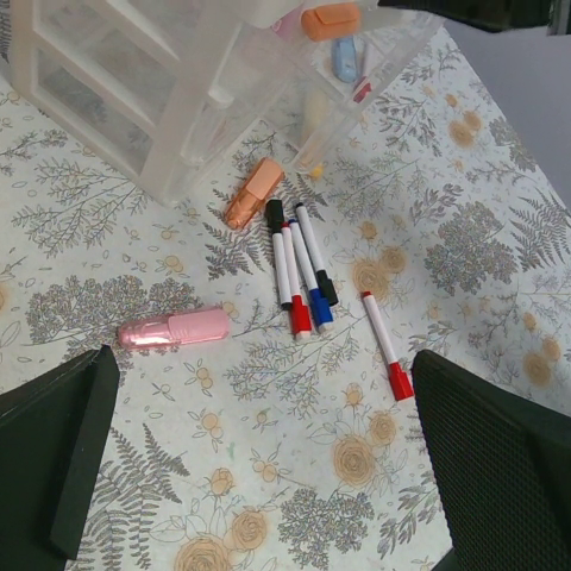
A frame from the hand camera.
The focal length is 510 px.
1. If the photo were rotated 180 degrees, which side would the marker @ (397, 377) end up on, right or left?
Left
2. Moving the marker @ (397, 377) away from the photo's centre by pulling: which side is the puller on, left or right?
Right
